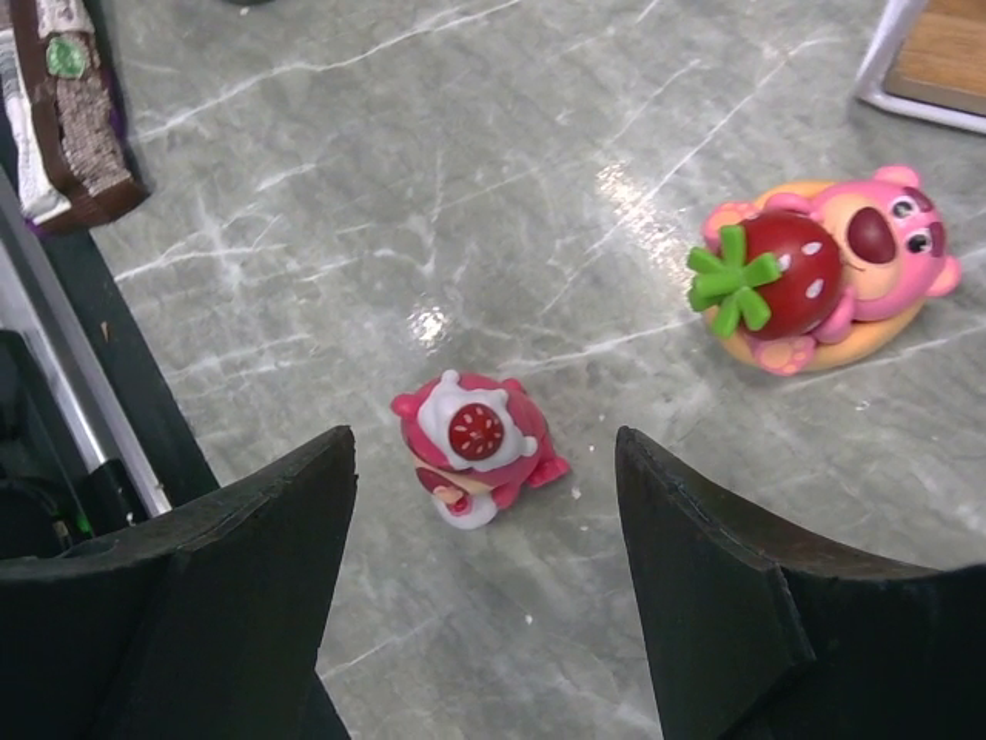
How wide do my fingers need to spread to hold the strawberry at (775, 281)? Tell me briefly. Somewhere near 0.03 metres.
